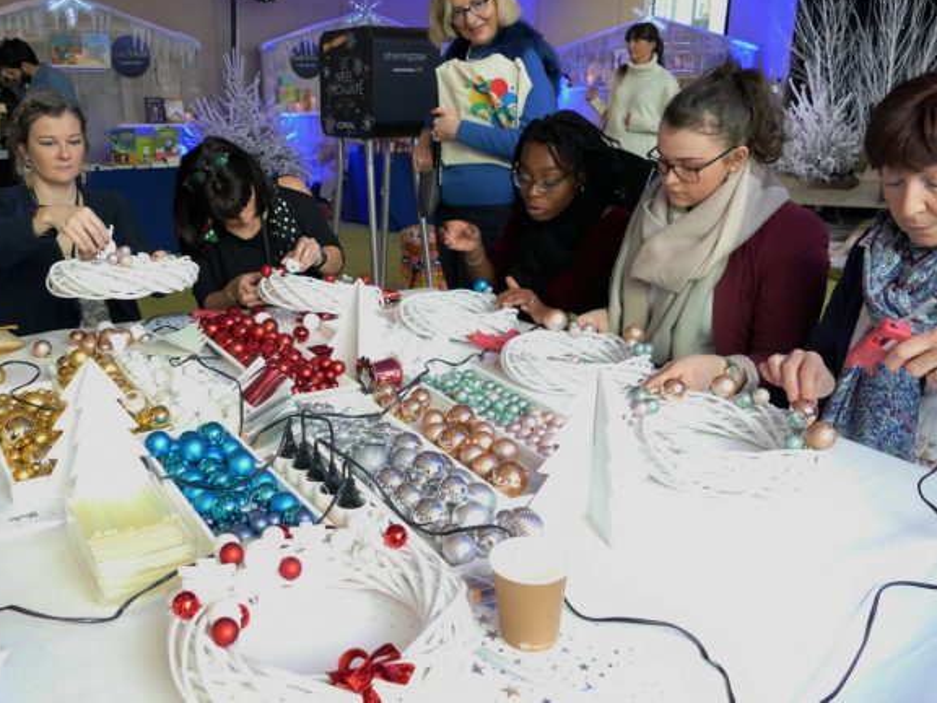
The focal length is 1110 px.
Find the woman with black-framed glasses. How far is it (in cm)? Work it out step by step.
Pixel: (719, 241)
Edges: (706, 388), (729, 62)
Apparent span = √((729 - 706)² + (388 - 62)²) = 327 px
True span ≈ 57.9 cm
Depth = focal length × true span / apparent span = 1110 × 57.9 / 327 = 196.5 cm
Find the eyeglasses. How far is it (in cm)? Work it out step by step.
Pixel: (682, 168)
Edges: (656, 166), (737, 147)
Apparent span = √((737 - 656)² + (166 - 147)²) = 83 px
True span ≈ 14.9 cm
Depth = focal length × true span / apparent span = 1110 × 14.9 / 83 = 199.3 cm
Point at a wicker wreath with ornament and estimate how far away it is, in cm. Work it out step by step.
Pixel: (721, 461)
Edges: (640, 430), (820, 456)
Apparent span = √((820 - 640)² + (456 - 430)²) = 182 px
True span ≈ 24.7 cm
Depth = focal length × true span / apparent span = 1110 × 24.7 / 182 = 150.6 cm
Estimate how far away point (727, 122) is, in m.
1.95
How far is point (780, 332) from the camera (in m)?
1.96
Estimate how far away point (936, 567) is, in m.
1.35
